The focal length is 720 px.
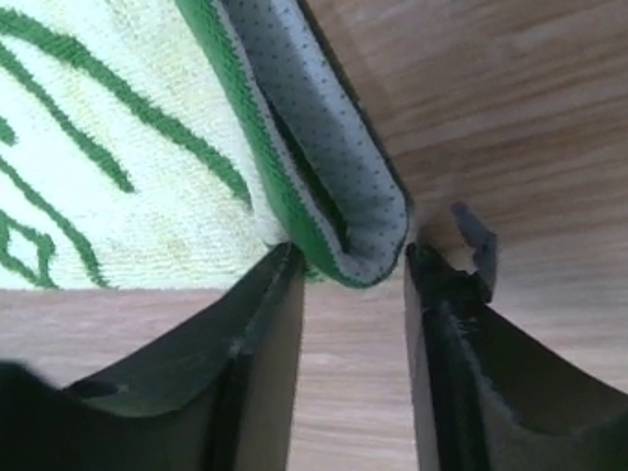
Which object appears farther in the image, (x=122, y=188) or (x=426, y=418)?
(x=122, y=188)

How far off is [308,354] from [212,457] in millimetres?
134

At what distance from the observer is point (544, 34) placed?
10.1 cm

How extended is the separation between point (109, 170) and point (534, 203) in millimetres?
113

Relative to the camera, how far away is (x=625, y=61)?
0.10 meters

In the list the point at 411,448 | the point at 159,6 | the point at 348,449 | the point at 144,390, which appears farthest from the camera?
the point at 348,449

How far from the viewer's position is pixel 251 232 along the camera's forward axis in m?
0.17

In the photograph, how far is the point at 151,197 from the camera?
0.19m

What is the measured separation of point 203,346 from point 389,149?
2.25 inches

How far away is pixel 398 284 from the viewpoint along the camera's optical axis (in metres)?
0.16

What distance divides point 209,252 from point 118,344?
101mm

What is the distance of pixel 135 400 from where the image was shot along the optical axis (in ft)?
0.24

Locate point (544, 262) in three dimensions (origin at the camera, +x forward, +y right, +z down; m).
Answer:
(0.131, 0.042, 0.005)

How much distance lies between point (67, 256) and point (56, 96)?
0.08m

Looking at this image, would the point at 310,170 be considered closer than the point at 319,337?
Yes

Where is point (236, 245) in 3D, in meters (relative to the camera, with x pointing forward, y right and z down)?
(0.181, -0.019, 0.002)

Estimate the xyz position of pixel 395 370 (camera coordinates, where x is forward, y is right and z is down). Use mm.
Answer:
(185, 21, 34)

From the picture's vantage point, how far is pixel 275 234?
162mm

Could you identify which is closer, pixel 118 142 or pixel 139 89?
pixel 139 89

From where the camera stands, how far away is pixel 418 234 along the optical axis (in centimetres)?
14.4

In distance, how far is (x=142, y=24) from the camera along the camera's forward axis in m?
0.14

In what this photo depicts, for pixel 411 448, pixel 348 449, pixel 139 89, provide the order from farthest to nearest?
pixel 348 449 → pixel 411 448 → pixel 139 89

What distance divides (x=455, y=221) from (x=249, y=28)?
52 mm
